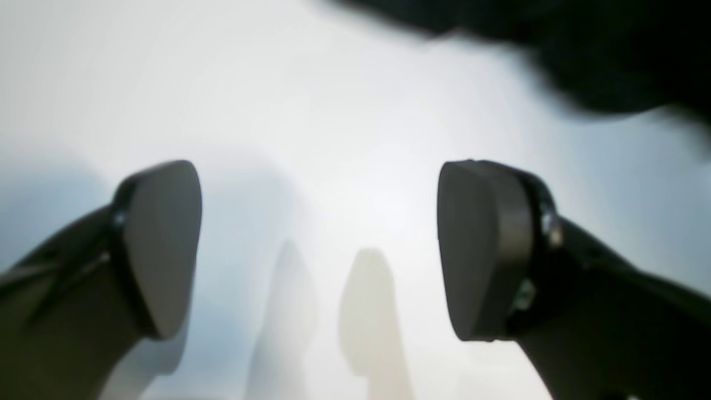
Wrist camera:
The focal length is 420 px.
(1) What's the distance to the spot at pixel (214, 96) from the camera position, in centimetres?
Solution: 16.3 cm.
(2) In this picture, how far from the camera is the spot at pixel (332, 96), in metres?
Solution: 0.168 m.
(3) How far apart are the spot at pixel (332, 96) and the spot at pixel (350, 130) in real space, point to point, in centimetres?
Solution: 1.6 cm.
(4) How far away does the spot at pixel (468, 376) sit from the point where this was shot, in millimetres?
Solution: 149 mm.
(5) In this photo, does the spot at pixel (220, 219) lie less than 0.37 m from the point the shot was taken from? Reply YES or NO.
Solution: YES.
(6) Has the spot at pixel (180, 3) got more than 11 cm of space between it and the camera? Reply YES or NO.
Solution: YES.
